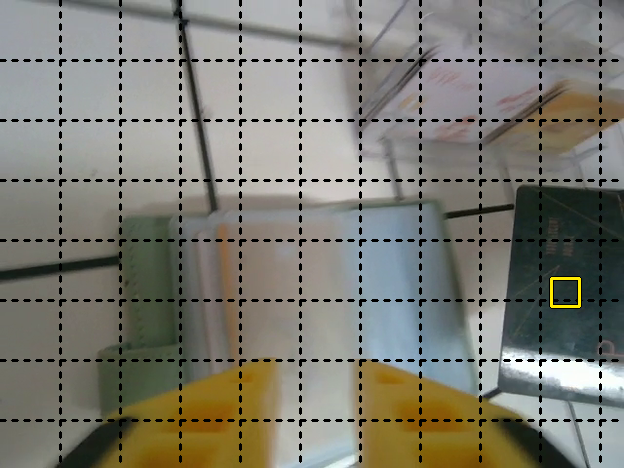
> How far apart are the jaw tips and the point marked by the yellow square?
116mm
